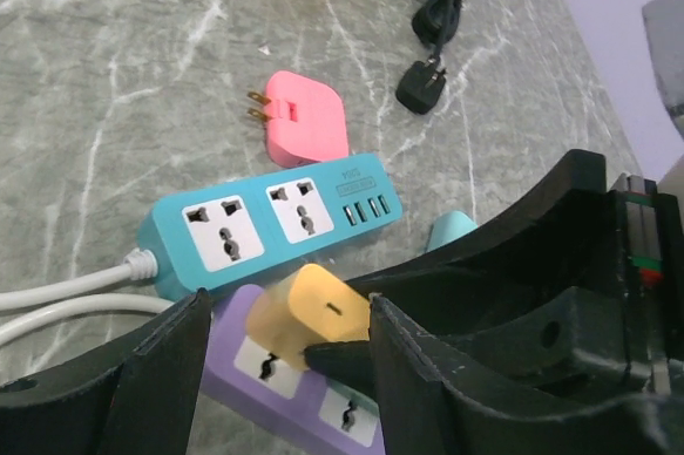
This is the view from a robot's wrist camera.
the teal power strip seen at (275, 217) axial distance ahead of gripper (centimeters):
9
the purple power strip seen at (298, 416) depth from viewpoint (centimeters):
21
the teal power strip seen at (275, 217) left or right of hand:
left
